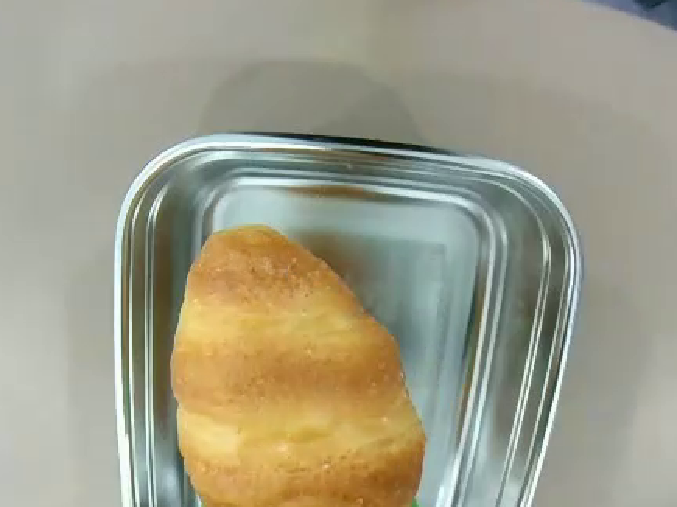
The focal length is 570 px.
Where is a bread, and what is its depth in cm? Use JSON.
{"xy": [299, 434], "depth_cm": 9.8}
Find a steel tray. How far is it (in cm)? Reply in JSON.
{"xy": [533, 342], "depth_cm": 16.2}
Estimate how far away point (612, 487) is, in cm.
22.1
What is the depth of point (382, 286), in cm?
19.9
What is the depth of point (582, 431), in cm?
21.4
